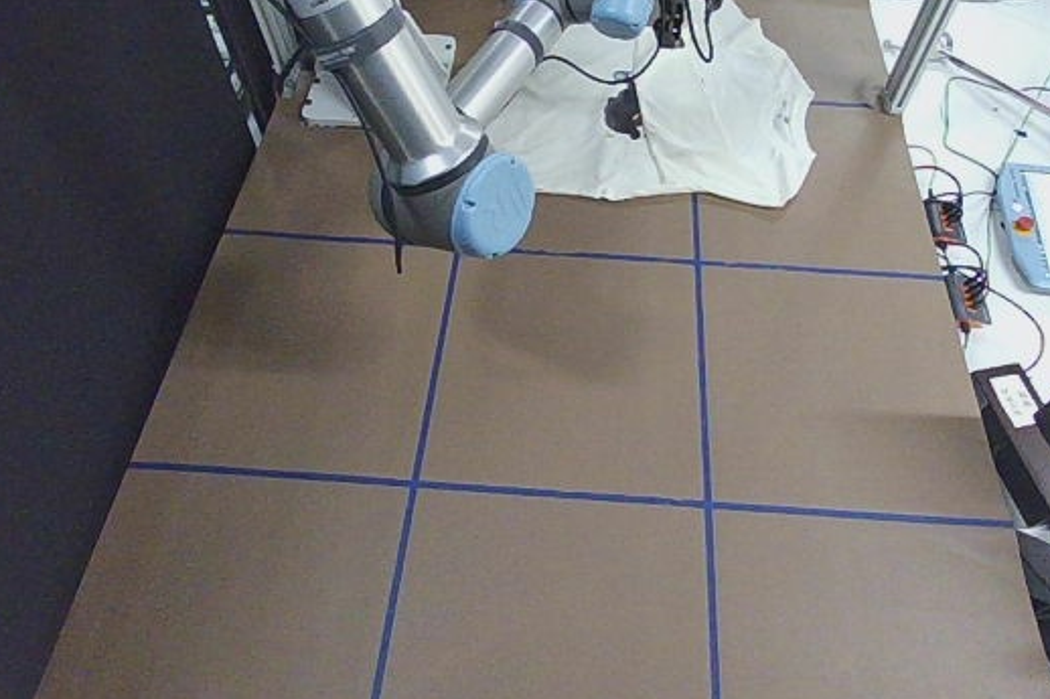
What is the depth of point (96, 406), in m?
1.018
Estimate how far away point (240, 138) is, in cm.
139.3
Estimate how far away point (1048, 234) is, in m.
1.366
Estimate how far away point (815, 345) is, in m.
1.149
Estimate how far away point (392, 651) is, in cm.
90.5
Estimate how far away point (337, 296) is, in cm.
119.8
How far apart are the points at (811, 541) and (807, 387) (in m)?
0.227
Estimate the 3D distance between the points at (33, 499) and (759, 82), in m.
1.360
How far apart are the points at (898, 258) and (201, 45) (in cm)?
120.0
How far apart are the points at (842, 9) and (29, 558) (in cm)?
172.4
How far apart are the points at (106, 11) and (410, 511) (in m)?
0.763
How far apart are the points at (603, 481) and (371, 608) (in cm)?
33.6
